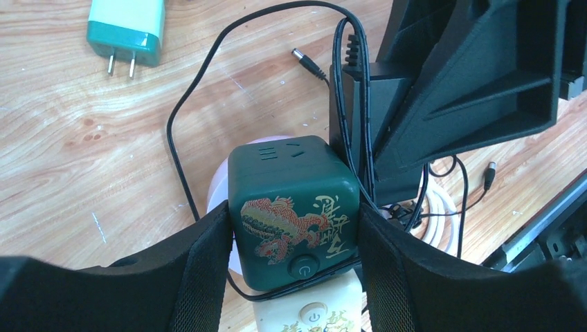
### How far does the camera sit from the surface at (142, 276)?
6.0 cm

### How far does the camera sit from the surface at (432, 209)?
29.2 cm

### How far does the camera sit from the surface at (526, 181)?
34.0 cm

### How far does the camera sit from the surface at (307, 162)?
13.5 cm

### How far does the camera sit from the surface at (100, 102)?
20.7 cm

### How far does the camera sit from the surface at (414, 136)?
14.1 cm

